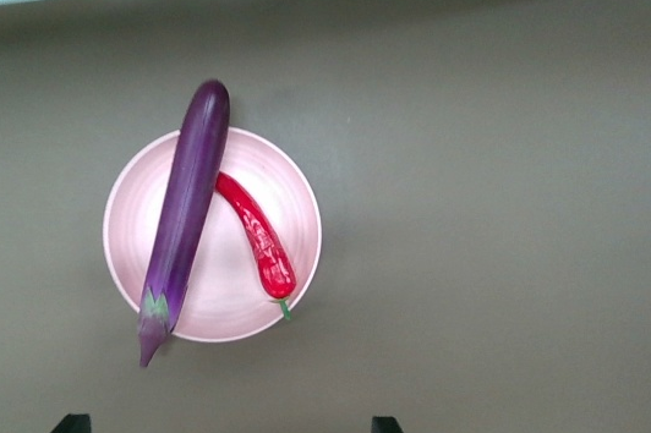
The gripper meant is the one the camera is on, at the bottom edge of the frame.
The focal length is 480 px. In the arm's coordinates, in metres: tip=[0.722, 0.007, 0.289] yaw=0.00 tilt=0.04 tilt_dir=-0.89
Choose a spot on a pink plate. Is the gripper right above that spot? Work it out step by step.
Pink plate: pixel (228, 307)
Spot straight below the gripper: (244, 274)
Error right in the picture ≈ -0.017 m
Error up in the picture ≈ -0.032 m
Picture right, in the arm's axes = (cos(yaw), sin(yaw)) = (cos(0.00), sin(0.00)) = (1.000, 0.000)
Picture up, in the arm's axes = (-sin(yaw), cos(yaw)) = (0.000, 1.000)
Move = error right × picture right + error up × picture up = -0.017 × (1.000, 0.000) + (-0.032) × (0.000, 1.000) = (-0.017, -0.032) m
Target = tip + move = (0.722, 0.007) + (-0.017, -0.032) = (0.705, -0.025) m
Distance to move = √((-0.017)² + (-0.032)²) = 0.036 m
Lined up (within 0.02 m)? 0.036 ≥ 0.02, so no
